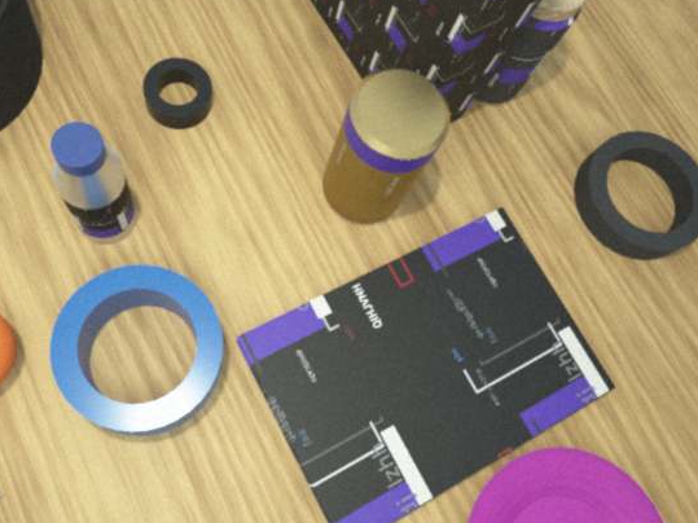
Query: How do the bottle at column 92, row 184 and pixel column 442, row 489 compare, which is closer to the camera? Reply in plain English.
Result: Comparing the bottle at column 92, row 184 with pixel column 442, row 489, the nearer to the camera is the bottle at column 92, row 184.
Query: How do the can at column 383, row 144 and pixel column 462, row 92 compare, which is closer to the camera? Reply in plain English.
Result: Comparing the can at column 383, row 144 with pixel column 462, row 92, the nearer to the camera is the can at column 383, row 144.
Query: What's the 3D distance the can at column 383, row 144 to pixel column 390, row 452? Roughly is fine. Reply in plain English.
Result: The 3D distance between the can at column 383, row 144 and pixel column 390, row 452 comes to 21 cm.
Query: Please determine how far apart the bottle at column 92, row 184 and pixel column 417, row 420 are. Roughly is fine. Reply in plain English.
Result: From the bottle at column 92, row 184 to pixel column 417, row 420 it is 27 cm.
